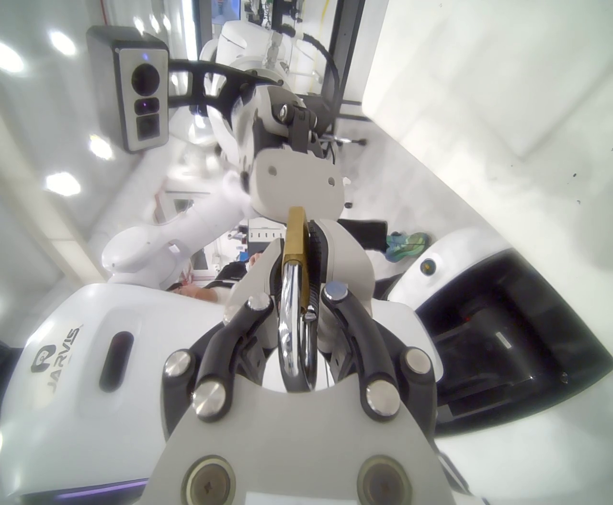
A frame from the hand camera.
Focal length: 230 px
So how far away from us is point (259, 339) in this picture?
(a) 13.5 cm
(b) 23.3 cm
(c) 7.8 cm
(c)
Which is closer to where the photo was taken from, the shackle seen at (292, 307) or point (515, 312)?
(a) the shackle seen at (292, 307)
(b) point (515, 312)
(a)
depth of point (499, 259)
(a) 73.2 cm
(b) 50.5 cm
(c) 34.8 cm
(b)
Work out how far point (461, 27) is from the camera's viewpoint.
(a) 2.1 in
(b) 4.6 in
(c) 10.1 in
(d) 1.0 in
(c)
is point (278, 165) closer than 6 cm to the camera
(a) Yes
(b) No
(b)
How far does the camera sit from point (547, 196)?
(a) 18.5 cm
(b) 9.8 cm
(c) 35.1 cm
(a)
